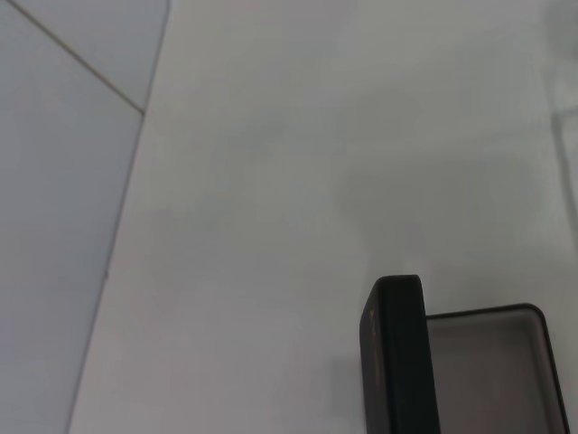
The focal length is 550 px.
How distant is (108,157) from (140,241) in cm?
6.8

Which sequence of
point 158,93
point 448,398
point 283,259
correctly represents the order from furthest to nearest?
point 158,93, point 283,259, point 448,398

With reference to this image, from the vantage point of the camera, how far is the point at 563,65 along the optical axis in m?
0.32

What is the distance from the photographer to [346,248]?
343mm

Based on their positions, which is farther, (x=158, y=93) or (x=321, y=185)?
(x=158, y=93)

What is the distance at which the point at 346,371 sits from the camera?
0.31m

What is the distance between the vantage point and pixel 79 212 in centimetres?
39.1

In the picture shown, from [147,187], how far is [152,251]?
5.5 cm

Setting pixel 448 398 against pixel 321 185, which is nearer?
pixel 448 398

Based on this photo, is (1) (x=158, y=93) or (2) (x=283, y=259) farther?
(1) (x=158, y=93)

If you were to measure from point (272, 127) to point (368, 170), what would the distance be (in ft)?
0.29

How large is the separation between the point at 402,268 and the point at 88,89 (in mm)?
253

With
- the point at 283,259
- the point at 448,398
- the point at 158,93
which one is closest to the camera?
the point at 448,398

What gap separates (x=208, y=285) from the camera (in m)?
0.38

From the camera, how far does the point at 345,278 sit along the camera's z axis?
0.34 meters

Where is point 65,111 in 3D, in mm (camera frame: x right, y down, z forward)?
(-149, -74, 379)

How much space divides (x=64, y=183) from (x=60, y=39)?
0.315 ft

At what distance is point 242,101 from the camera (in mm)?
424

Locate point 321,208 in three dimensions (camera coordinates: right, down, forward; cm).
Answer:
(2.6, -0.7, 36.0)

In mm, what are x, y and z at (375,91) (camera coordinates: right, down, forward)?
(62, -86, 371)

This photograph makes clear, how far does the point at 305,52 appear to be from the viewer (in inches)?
16.22

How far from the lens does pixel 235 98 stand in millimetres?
429

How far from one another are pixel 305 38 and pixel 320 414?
0.27m
